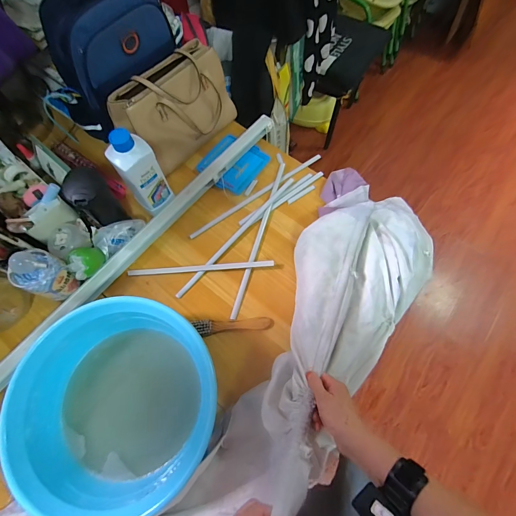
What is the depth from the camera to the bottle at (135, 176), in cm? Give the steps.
Opposite edges: (112, 130), (165, 204)
Physical size parallel to the image plane ≈ 20.3 cm
Size in pixels = √((165 - 112)² + (204 - 130)²) = 91 px
Focal length ≈ 310 px
Distance = focal length · physical size / size in pixels = 310 · 20.3 / 91 = 69.2 cm
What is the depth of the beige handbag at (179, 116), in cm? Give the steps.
Opposite edges: (115, 126), (210, 47)
Physical size parallel to the image plane ≈ 31.2 cm
Size in pixels = √((210 - 115)² + (126 - 47)²) = 124 px
Distance = focal length · physical size / size in pixels = 310 · 31.2 / 124 = 78.0 cm
